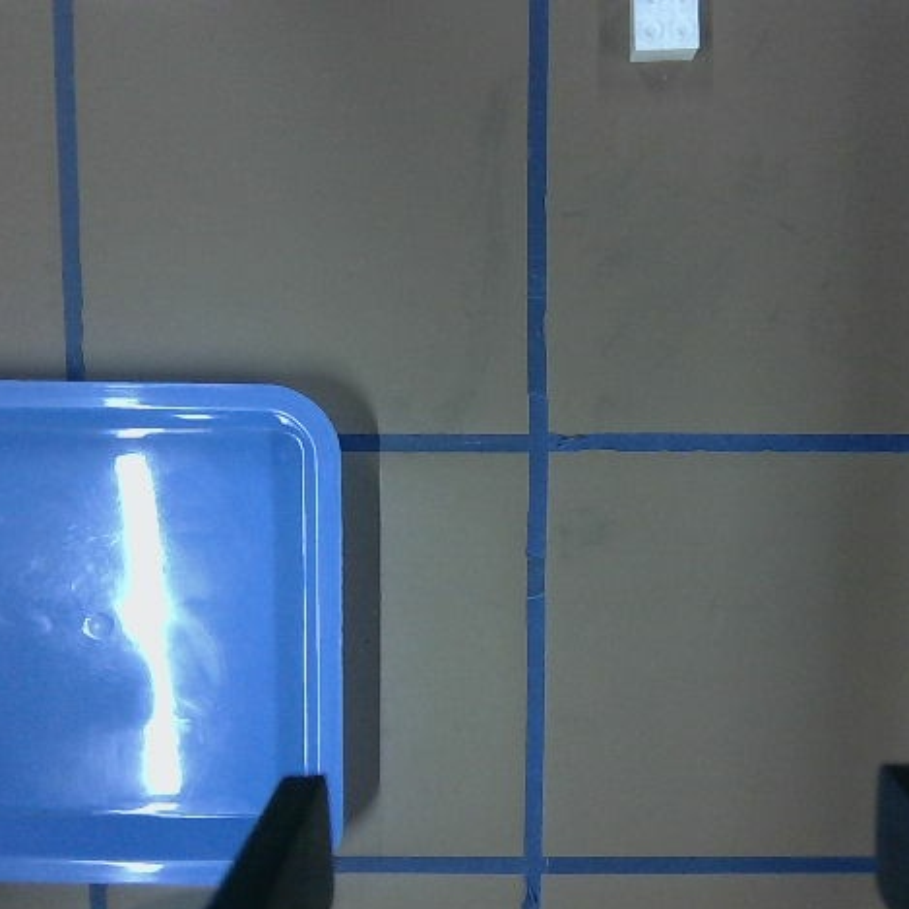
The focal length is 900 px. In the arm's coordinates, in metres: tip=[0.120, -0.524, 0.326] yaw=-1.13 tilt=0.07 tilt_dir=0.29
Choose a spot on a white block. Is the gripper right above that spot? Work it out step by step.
White block: pixel (663, 33)
Spot straight below the gripper: (549, 547)
Error right in the picture ≈ 0.061 m
Error up in the picture ≈ 0.256 m
Picture right, in the arm's axes = (cos(yaw), sin(yaw)) = (cos(-1.13), sin(-1.13)) = (0.427, -0.904)
Picture up, in the arm's axes = (-sin(yaw), cos(yaw)) = (0.904, 0.427)
Move = error right × picture right + error up × picture up = 0.061 × (0.427, -0.904) + 0.256 × (0.904, 0.427) = (0.257, 0.054) m
Goal = tip + move = (0.120, -0.524) + (0.257, 0.054) = (0.377, -0.470) m
Length of the move = √(0.257² + 0.054²) = 0.263 m
Lined up (within 0.02 m)? 0.263 ≥ 0.02, so no
